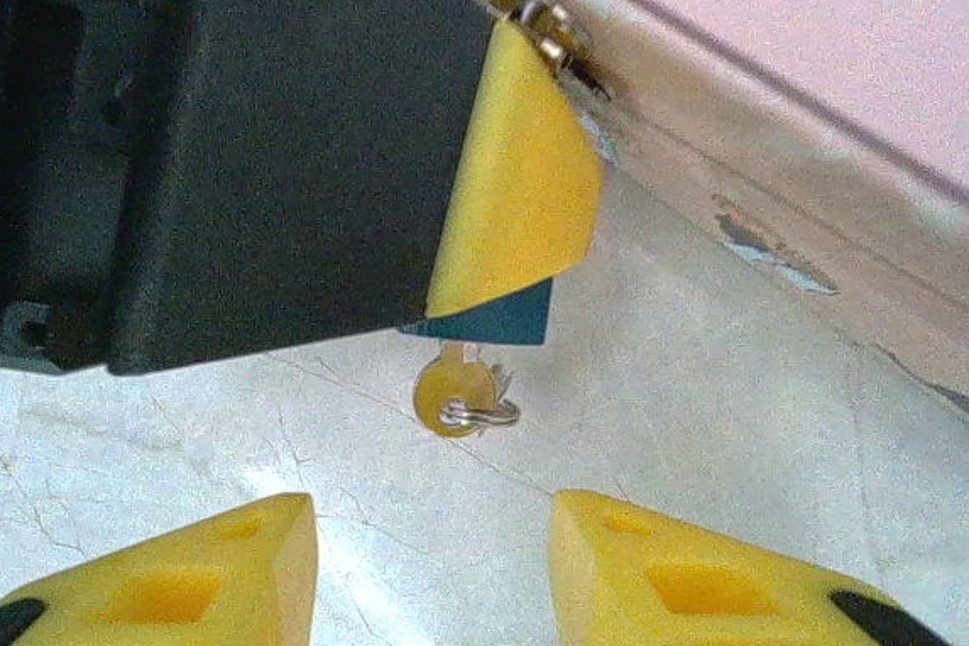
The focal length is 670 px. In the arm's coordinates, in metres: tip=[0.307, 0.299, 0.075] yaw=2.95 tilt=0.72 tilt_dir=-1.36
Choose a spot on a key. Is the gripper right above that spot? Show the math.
Key: at (450, 389)
Where the gripper would land: (523, 478)
Offset right in the image ≈ -0.001 m
Offset up in the image ≈ 0.019 m
Image right, in the arm's axes = (cos(yaw), sin(yaw)) = (cos(2.95), sin(2.95)) = (-0.982, 0.190)
Image up, in the arm's axes = (-sin(yaw), cos(yaw)) = (-0.190, -0.982)
Move = offset right × image right + offset up × image up = -0.001 × (-0.982, 0.190) + 0.019 × (-0.190, -0.982) = (-0.003, -0.019) m
New position = tip + move = (0.307, 0.299) + (-0.003, -0.019) = (0.304, 0.280) m
Distance to move = √((-0.003)² + (-0.019)²) = 0.019 m
Lined up (within 0.02 m)? 0.019 < 0.02, so yes
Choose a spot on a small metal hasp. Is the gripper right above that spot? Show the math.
Small metal hasp: at (538, 21)
Where the gripper would land: (523, 478)
Offset right in the image ≈ 0.020 m
Offset up in the image ≈ 0.070 m
Image right, in the arm's axes = (cos(yaw), sin(yaw)) = (cos(2.95), sin(2.95)) = (-0.982, 0.190)
Image up, in the arm's axes = (-sin(yaw), cos(yaw)) = (-0.190, -0.982)
Move = offset right × image right + offset up × image up = 0.020 × (-0.982, 0.190) + 0.070 × (-0.190, -0.982) = (-0.033, -0.065) m
New position = tip + move = (0.307, 0.299) + (-0.033, -0.065) = (0.274, 0.234) m
Distance to move = √((-0.033)² + (-0.065)²) = 0.073 m
Lined up (within 0.02 m)? 0.073 ≥ 0.02, so no
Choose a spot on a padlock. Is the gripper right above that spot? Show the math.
Padlock: at (492, 318)
Where the gripper would land: (523, 478)
Offset right in the image ≈ 0.008 m (as if seen from straight overhead; perspective puts the point's pixel left of the landing spot)
Offset up in the image ≈ 0.030 m
Image right, in the arm's axes = (cos(yaw), sin(yaw)) = (cos(2.95), sin(2.95)) = (-0.982, 0.190)
Image up, in the arm's axes = (-sin(yaw), cos(yaw)) = (-0.190, -0.982)
Move = offset right × image right + offset up × image up = 0.008 × (-0.982, 0.190) + 0.030 × (-0.190, -0.982) = (-0.014, -0.028) m
New position = tip + move = (0.307, 0.299) + (-0.014, -0.028) = (0.293, 0.271) m
Distance to move = √((-0.014)² + (-0.028)²) = 0.031 m
Lined up (within 0.02 m)? 0.031 ≥ 0.02, so no
